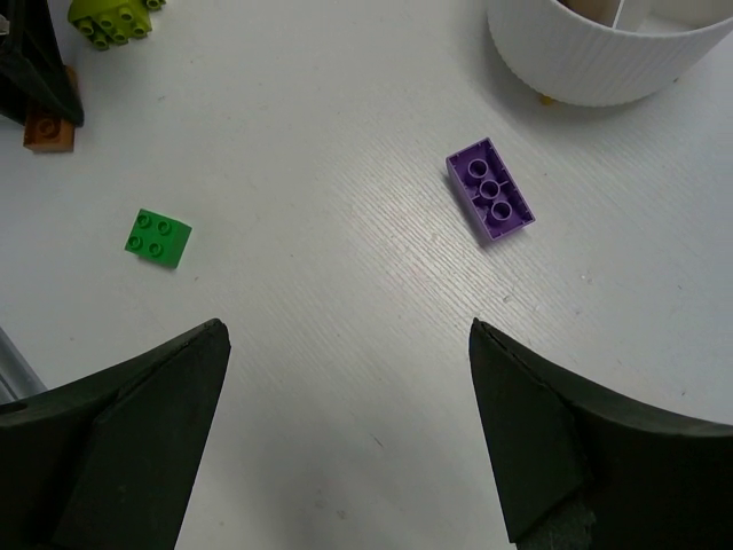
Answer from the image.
To crop away whatever lies beyond the green lego seen at column 158, row 237, on the side opposite the purple brick seen at column 487, row 189, which edge of the image would you trim, right or left?
left

Suppose a coordinate system puts the purple brick seen at column 487, row 189 at a higher x than the orange brick seen at column 49, row 134. Toward which image side, left or right, does x increase?
right

After flipping this image so left swaps with right, is the orange brick seen at column 49, row 134 on the right or left?
right

To find the green lego seen at column 158, row 237 in a copy of this photo rotated 180 degrees, should you look on the right or left?
right

